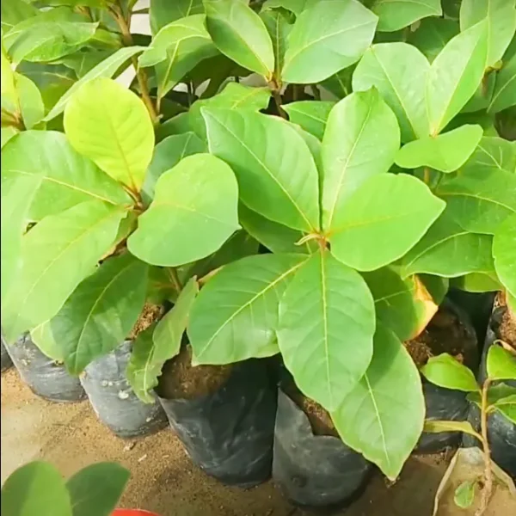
> Are the camera and the green leaf seen at (326, 328) separated by more than 190 cm?
no
> Are the camera and the plastic grow bag seen at (230, 426) separated by more than 54 cm?
yes
> Are the camera and the plant stem seen at (485, 451) separated by more than 300 cm?
no
> Are the camera and the spot at pixel (157, 162) separated by more than 47 cm?
yes
> Are the camera and the spot at pixel (205, 160) separated by more than 40 cm?
yes
> Are the camera and the spot at pixel (272, 291) separated by more than 38 cm?
yes
> What's the depth of the spot at pixel (77, 403) in this frame? Answer in centimeters.
roughly 147.3 cm
> Give an estimate of the distance between the plastic grow bag seen at (230, 426) and the plant stem seen at (485, 451). Answer in centimeters.
roughly 32.9 cm
